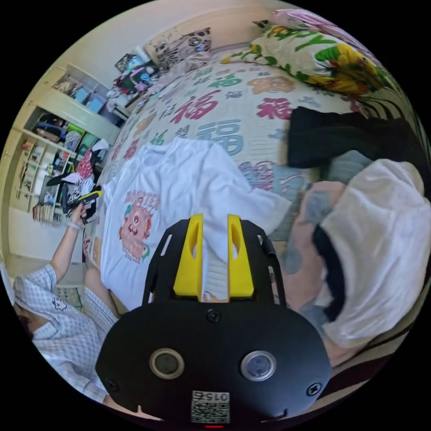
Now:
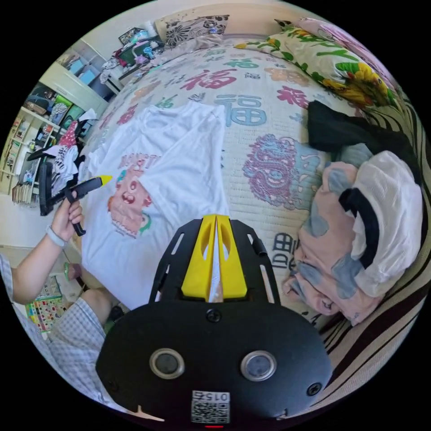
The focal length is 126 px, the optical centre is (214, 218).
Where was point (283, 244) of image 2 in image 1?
hidden
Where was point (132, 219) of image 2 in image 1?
[136, 248]
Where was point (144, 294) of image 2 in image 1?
hidden
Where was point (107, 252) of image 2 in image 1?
[119, 273]
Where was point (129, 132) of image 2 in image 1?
[131, 169]
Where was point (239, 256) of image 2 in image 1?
on the gripper
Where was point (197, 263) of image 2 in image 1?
moved
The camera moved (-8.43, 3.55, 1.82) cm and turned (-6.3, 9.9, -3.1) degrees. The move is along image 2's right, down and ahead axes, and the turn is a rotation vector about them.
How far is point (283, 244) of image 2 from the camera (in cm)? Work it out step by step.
Same point in image 1: hidden, so can't triangulate
Depth ~ 20.2 cm
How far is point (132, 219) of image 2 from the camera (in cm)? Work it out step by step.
Same point in image 1: (136, 248)
Lens distortion: too large to triangulate
Depth ~ 26.4 cm
